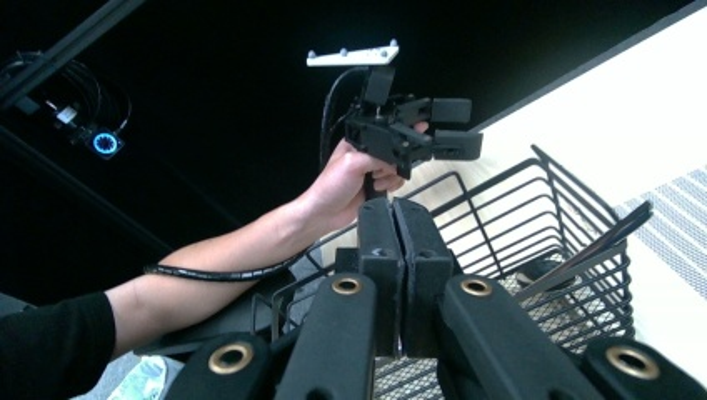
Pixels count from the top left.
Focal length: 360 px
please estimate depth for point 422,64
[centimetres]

Estimated at 102.3 centimetres.

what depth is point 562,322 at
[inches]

The depth is 10.7 inches.

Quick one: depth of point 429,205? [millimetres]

428 millimetres.

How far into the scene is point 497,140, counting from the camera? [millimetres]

That's 439 millimetres.

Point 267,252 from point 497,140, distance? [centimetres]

My estimate is 30.0 centimetres.

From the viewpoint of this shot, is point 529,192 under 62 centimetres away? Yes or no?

Yes

